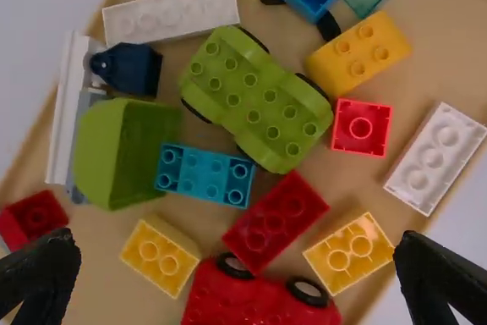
The lateral shift required before the jaws line up with the tan tray @ [445, 13] is 0.136 metres to the right.
The alignment correction needed for the small yellow block @ [358, 248] in the gripper's own frame is 0.075 metres to the right and 0.080 metres down.
Moving straight along its axis, the tool tip reaches the level of the small yellow block @ [358, 248] after 0.077 metres.
The gap between the jaw tips and the red block @ [291, 207] is about 0.117 metres.
